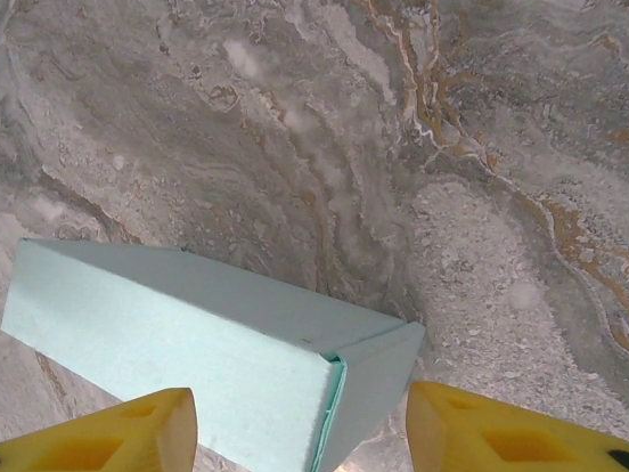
* **point column 83, row 153 depth (cm):** 32
* **deeper object, point column 252, row 184 vs point column 147, row 66:** point column 147, row 66
* **lens-to-point column 47, row 10 distance (cm):** 35
* **point column 65, row 222 behind point column 229, row 107 (depth) (cm):** 6
* **estimated depth of point column 490, row 405 (cm):** 8
* **est. distance point column 65, row 222 to point column 252, row 184 (cm):** 17
* **direct distance point column 47, row 10–point column 83, row 153 (cm):** 13
